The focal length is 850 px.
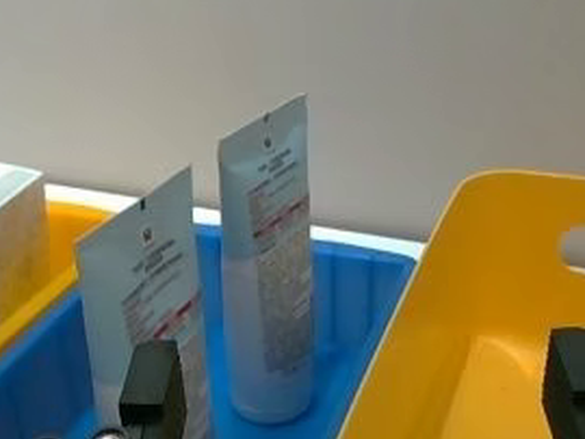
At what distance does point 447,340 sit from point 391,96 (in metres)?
0.20

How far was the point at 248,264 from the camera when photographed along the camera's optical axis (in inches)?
15.98

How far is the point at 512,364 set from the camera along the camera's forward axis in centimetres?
47.3

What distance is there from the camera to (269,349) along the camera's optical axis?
430 millimetres

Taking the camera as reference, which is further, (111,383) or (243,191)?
(243,191)

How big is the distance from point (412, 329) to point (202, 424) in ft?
0.34

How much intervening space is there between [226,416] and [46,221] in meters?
0.17

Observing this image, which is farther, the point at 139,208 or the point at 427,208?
the point at 427,208

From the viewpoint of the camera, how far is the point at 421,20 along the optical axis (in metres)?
0.56

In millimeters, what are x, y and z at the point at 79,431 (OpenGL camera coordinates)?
(-114, -114, -455)

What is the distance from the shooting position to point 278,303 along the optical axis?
424 millimetres

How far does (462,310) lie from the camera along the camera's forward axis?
0.48 metres

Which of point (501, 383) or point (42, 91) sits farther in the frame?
point (42, 91)

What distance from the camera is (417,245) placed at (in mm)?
637

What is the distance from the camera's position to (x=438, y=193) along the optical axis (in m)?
0.62

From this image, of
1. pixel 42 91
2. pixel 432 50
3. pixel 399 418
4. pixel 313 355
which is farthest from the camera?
pixel 42 91

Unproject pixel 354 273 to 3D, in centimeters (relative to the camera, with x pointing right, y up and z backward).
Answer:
(3.6, -3.2, -48.8)

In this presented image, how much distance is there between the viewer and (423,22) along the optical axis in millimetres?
560

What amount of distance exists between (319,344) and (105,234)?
0.23m

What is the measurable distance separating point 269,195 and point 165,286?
0.09 metres

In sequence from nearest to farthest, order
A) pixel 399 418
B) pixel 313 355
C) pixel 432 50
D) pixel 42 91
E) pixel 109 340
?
pixel 109 340 → pixel 399 418 → pixel 313 355 → pixel 432 50 → pixel 42 91

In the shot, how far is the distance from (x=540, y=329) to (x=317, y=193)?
0.23 metres

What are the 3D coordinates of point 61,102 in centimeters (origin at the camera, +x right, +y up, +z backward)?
(-18.7, 9.4, -70.8)
